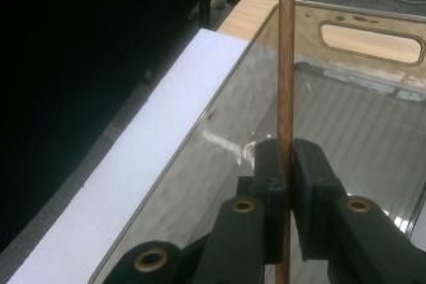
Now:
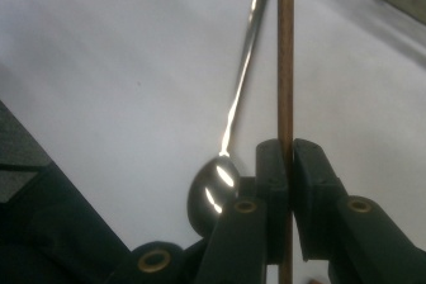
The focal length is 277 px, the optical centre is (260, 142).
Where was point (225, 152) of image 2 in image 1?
out of view
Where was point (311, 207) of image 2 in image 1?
on the gripper
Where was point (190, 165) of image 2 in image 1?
out of view
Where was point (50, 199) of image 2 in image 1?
out of view
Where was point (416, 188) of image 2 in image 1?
out of view
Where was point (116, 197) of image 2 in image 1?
out of view
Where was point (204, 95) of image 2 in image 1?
out of view
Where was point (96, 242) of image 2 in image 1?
out of view
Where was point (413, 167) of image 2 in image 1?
out of view
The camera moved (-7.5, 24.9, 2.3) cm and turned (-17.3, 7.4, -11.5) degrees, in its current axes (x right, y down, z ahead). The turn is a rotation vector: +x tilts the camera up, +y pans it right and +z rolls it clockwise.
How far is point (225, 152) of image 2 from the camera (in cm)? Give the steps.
In image 1: out of view, so can't triangulate
Depth by eye ~ 18.1 cm
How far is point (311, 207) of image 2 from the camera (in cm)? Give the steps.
In image 1: it moves with the camera, so can't triangulate
Depth by eye ~ 7.2 cm
